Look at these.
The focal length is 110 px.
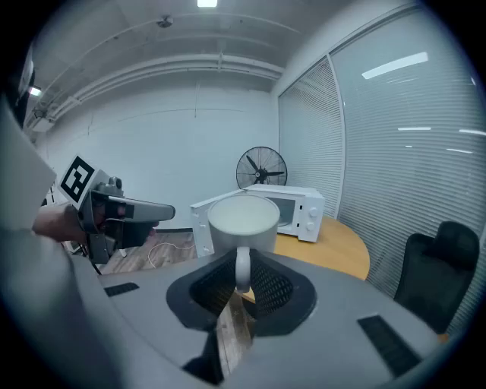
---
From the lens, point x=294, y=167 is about 4.8 feet away.
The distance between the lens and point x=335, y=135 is 2.6 feet.
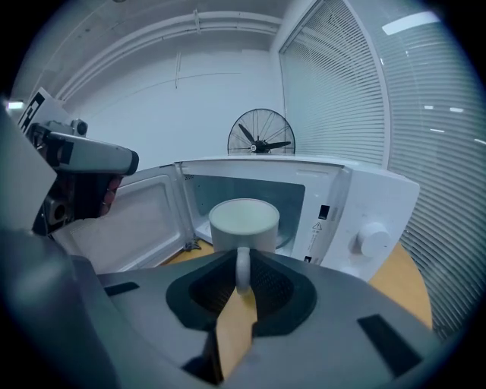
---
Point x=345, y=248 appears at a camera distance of 0.4 feet.
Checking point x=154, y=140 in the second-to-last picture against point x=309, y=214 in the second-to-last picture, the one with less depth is point x=309, y=214 in the second-to-last picture.
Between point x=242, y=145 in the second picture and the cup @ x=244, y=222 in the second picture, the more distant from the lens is point x=242, y=145 in the second picture.
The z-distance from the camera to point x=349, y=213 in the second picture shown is 0.3 feet.
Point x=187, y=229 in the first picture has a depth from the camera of 6.1 feet.
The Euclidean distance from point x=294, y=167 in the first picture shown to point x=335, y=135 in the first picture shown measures 2.2 feet.
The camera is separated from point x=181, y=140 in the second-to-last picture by 5.3 feet.
